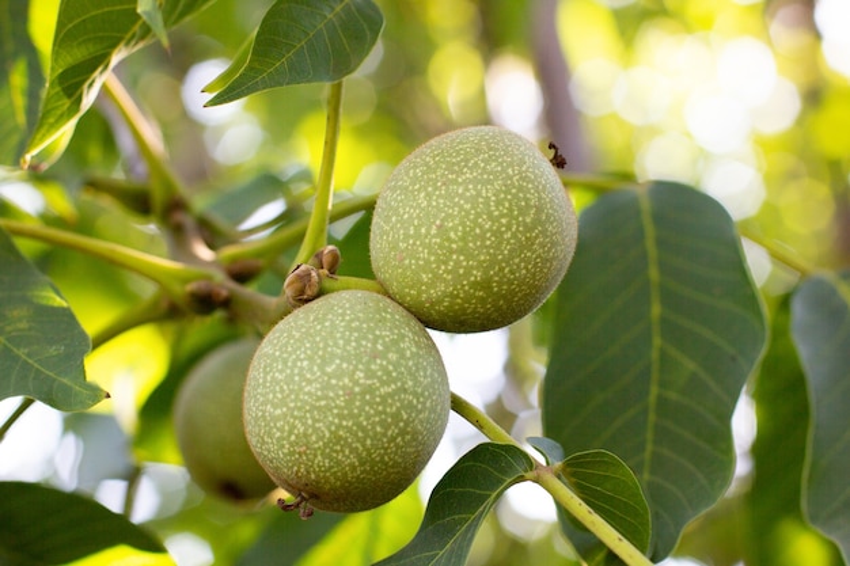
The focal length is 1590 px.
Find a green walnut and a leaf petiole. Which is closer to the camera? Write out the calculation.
Green walnut: at (346, 402), depth ~ 32.4 cm
Leaf petiole: at (323, 181), depth ~ 37.9 cm
Comparison: 32.4 < 37.9
Closer to the camera: green walnut
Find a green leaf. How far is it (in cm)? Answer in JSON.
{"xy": [655, 346], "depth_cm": 40.6}
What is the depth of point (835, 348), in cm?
41.8
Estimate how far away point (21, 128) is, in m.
0.425
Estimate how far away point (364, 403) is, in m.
0.324
